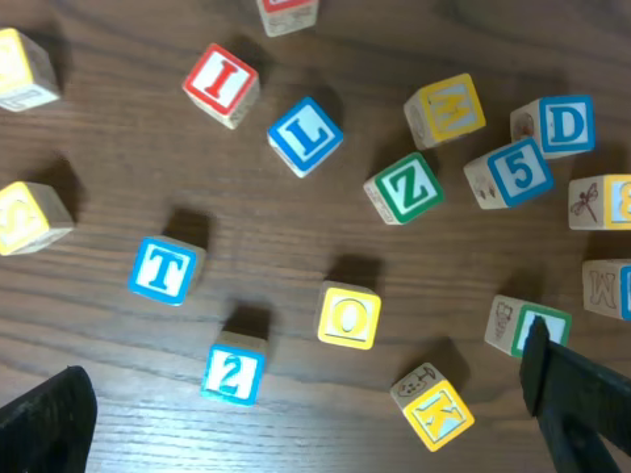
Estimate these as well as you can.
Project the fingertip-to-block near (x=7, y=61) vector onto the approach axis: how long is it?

around 0.161 metres

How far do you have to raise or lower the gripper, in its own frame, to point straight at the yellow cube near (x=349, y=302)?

down 0.057 metres

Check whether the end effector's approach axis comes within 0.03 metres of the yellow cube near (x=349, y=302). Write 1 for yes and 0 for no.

0

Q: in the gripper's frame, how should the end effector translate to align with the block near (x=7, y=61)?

left 0.150 metres; up 0.062 metres

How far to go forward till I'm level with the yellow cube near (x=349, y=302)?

around 0.121 metres

